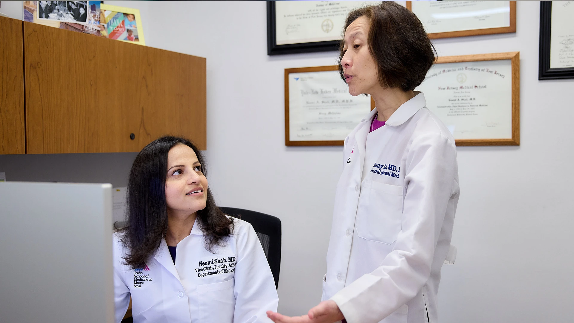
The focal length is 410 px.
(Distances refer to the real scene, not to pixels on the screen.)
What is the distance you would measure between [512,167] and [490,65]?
1.59 ft

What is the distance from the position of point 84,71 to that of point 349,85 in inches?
48.2

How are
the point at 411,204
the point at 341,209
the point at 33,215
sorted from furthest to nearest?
the point at 341,209 → the point at 411,204 → the point at 33,215

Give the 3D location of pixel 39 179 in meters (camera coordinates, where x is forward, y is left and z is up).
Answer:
(2.04, 1.25, -0.09)

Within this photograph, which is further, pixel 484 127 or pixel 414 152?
pixel 484 127

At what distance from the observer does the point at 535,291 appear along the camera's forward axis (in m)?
1.85

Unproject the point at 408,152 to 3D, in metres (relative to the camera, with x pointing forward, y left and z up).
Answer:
(1.12, -0.34, 0.03)

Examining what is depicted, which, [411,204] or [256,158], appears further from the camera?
[256,158]

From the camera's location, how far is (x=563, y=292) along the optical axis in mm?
1803

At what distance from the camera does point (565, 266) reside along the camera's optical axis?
180cm

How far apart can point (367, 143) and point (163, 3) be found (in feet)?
6.37

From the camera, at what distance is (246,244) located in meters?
1.43

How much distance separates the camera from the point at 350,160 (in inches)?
52.5

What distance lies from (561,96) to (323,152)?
1136 millimetres

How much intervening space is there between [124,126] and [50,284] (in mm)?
1456

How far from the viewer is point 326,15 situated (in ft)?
7.23

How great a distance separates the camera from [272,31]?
2.30 metres

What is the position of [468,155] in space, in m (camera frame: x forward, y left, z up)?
(1.95, -0.88, 0.03)

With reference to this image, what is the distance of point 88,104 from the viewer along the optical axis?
1.82 meters

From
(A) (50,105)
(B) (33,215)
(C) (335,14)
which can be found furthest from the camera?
(C) (335,14)

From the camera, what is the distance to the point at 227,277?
1.38 metres

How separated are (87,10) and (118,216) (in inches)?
43.2

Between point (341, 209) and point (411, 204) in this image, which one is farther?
point (341, 209)
